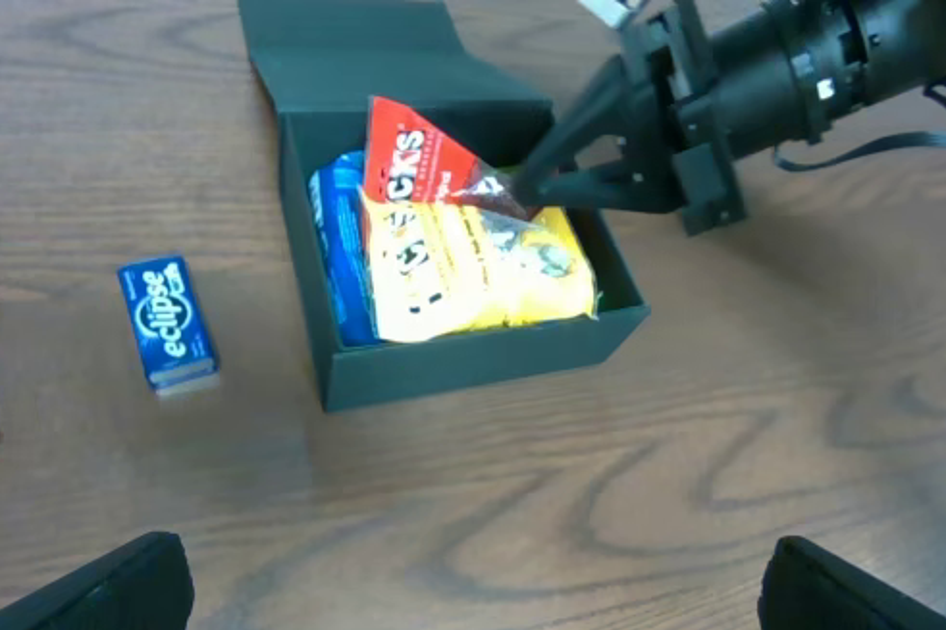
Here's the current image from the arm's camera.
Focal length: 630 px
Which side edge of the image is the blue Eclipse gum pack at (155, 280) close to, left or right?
left
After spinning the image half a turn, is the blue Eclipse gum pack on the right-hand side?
yes
